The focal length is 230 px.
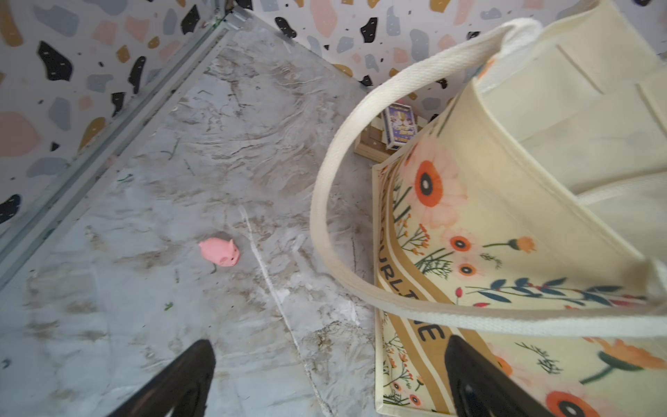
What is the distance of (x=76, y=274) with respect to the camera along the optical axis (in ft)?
0.840

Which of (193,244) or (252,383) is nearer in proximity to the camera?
(252,383)

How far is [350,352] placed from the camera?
1.063ft

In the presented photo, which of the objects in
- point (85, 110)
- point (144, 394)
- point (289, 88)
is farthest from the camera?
point (289, 88)

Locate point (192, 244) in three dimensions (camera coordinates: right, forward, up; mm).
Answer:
(-178, 302, -32)

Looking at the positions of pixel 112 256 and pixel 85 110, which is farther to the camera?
pixel 85 110

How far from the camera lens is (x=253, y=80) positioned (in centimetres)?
41.4

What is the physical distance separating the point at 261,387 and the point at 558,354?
0.937 ft

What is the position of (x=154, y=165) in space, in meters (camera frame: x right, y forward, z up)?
(-0.239, 0.318, 0.066)

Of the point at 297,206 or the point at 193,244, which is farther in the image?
the point at 297,206

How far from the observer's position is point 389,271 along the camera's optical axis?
25.2 centimetres

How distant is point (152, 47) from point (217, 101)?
0.430 ft

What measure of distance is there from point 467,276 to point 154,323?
32.3cm

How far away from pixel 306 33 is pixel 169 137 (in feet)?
1.107

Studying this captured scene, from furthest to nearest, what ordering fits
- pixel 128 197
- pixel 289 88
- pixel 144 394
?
pixel 289 88, pixel 128 197, pixel 144 394

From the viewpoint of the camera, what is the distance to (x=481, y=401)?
0.071 metres

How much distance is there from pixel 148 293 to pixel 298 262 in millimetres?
180

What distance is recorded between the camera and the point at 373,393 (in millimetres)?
318

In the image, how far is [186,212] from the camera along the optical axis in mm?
311

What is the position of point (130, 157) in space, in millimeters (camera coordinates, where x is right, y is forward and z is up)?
(-266, 312, 75)

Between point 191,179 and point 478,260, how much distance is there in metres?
0.348

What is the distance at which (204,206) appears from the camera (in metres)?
0.321

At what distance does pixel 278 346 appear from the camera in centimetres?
29.8
